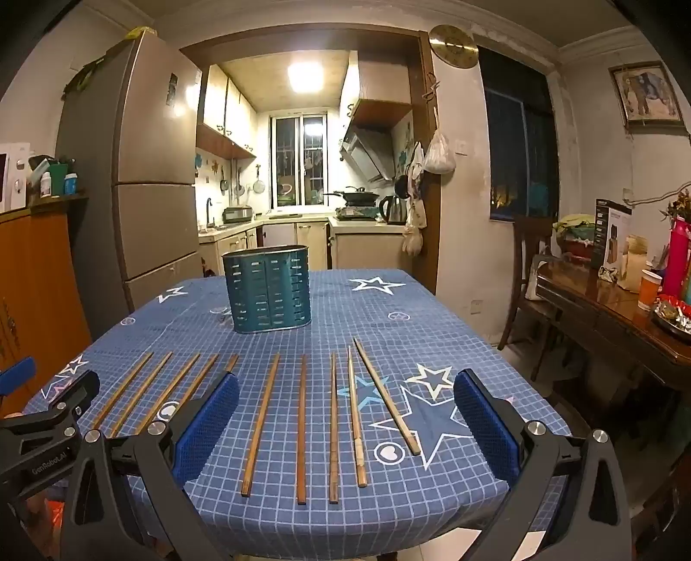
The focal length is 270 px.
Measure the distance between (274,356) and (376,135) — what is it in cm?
225.0

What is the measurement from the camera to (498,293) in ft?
5.251

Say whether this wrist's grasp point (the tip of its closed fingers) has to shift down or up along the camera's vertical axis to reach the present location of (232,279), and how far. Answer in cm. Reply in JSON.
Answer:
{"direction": "up", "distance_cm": 6.2}

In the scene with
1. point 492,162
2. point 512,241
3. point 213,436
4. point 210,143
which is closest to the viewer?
point 213,436

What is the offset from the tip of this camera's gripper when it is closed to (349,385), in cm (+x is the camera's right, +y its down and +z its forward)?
(0.6, 7.6, 18.8)

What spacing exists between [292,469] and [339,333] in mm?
272

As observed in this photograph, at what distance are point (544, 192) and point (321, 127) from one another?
2927 mm

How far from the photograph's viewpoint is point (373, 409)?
0.899 feet

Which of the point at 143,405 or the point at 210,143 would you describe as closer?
the point at 143,405

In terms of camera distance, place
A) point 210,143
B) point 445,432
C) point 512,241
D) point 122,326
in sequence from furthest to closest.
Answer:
point 210,143, point 512,241, point 122,326, point 445,432

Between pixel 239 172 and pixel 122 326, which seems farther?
pixel 239 172

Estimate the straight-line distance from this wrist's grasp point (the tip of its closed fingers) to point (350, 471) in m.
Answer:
0.136

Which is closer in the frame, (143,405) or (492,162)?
(143,405)

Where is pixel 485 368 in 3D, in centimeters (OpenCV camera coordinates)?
(19.9, 10.5, 32.7)

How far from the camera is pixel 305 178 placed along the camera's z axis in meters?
3.404

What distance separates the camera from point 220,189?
2842 mm

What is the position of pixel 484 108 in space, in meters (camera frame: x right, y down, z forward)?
(0.880, -1.165, 1.194)

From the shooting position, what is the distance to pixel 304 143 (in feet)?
10.581

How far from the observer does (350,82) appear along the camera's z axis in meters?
1.732

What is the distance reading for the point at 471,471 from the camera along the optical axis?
0.178 m

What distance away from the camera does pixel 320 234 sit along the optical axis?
9.981 feet

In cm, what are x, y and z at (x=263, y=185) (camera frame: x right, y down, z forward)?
(-108.0, -146.2, 324.8)

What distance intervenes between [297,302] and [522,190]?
1.839m

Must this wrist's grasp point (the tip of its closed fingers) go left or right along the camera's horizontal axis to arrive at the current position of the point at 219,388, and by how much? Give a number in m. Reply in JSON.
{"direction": "left", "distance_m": 0.051}

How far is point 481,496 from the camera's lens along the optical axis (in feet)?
0.492

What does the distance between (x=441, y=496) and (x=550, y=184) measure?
7.474 ft

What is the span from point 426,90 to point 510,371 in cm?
155.7
